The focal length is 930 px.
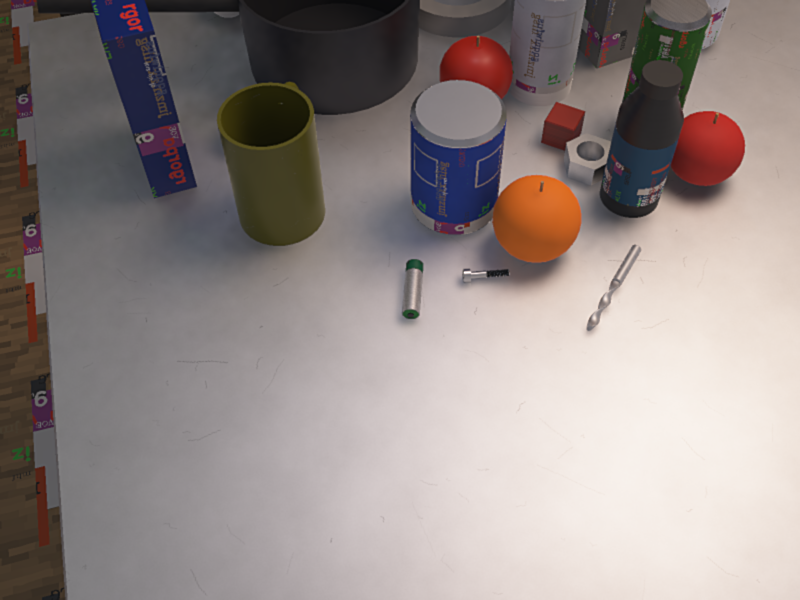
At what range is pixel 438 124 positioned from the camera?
0.706m

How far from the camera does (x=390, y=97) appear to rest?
2.899 feet

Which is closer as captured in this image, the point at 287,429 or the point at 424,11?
the point at 287,429

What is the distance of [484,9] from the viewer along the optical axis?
0.924m

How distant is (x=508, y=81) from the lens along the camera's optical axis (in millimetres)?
843

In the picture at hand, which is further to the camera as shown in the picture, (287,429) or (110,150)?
(110,150)

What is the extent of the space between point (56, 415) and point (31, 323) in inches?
38.95

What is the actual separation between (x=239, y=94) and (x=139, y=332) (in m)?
0.202

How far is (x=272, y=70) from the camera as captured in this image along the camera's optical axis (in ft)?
2.791

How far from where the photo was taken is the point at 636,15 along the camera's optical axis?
871mm

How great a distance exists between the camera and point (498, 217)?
2.416ft

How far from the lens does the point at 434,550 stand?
2.048 feet

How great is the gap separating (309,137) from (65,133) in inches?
11.28

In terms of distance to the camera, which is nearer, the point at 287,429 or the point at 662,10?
the point at 287,429

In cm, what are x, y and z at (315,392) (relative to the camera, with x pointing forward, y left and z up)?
(69.7, 6.3, -6.9)

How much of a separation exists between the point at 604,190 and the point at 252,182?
0.296m

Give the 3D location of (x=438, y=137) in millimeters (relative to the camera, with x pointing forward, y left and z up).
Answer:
(699, -29, 122)
